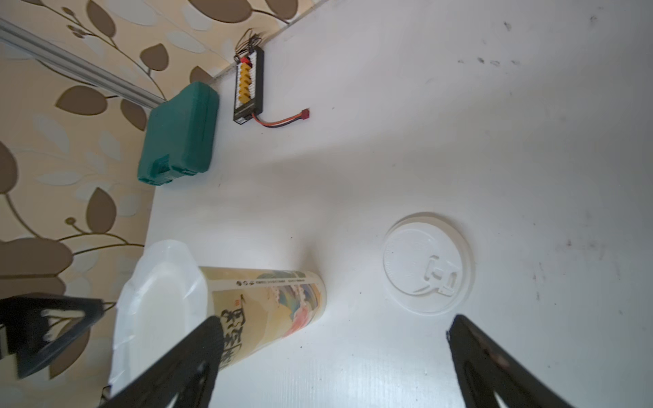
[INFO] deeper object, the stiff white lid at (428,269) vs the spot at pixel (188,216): the spot at pixel (188,216)
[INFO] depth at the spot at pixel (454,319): 3.9 in
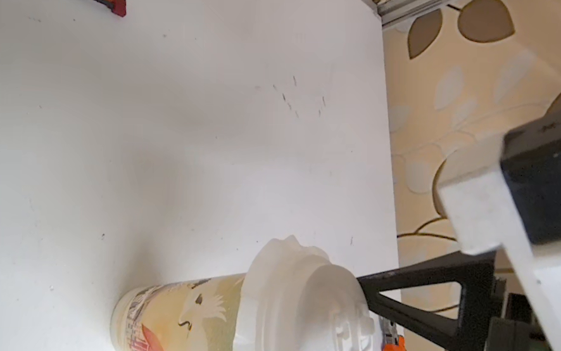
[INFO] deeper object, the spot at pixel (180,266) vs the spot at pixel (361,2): the spot at pixel (361,2)
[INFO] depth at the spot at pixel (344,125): 26.2 in
